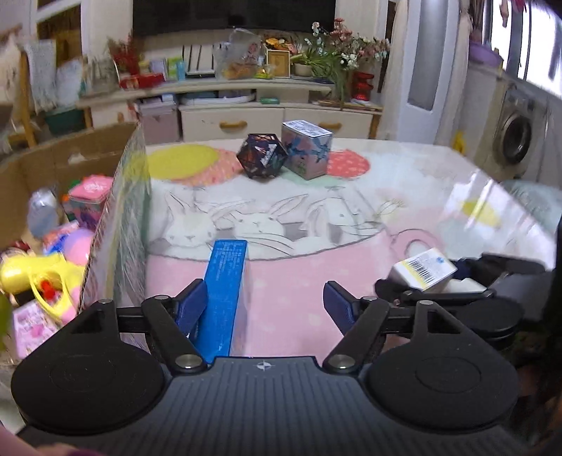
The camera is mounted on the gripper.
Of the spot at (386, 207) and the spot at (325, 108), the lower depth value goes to the spot at (386, 207).
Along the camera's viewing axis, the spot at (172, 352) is 6.3 cm out.
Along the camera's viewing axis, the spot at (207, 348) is 11.5 cm out.
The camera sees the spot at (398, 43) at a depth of 101.9 cm.
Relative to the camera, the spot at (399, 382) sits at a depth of 4.8 cm.
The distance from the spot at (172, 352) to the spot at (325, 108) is 136.7 cm.
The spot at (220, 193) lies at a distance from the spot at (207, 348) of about 22.4 cm.
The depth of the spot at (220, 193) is 31.5 cm.
